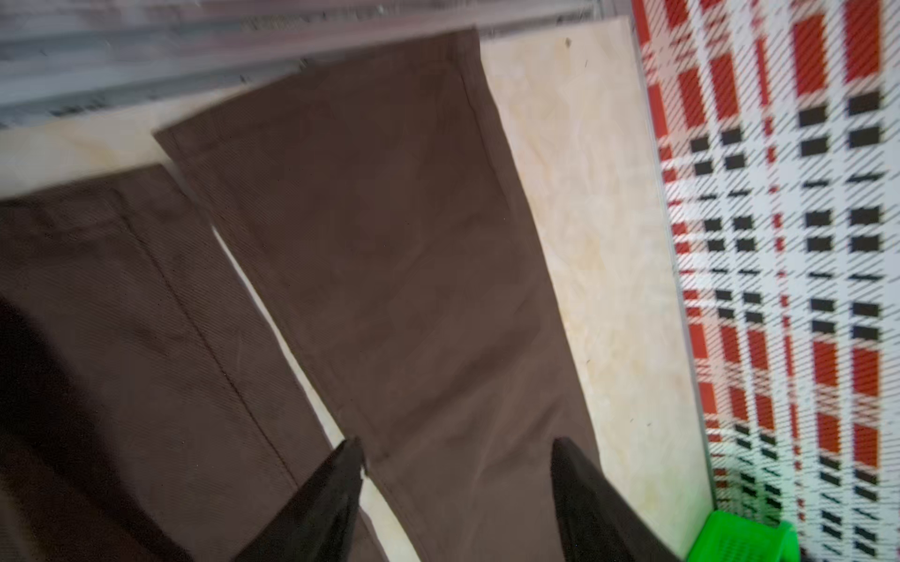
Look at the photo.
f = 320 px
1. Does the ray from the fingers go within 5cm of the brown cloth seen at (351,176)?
nope
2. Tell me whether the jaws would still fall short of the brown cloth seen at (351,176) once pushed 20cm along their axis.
nope
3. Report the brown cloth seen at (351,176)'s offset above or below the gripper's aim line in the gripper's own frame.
5.0cm up
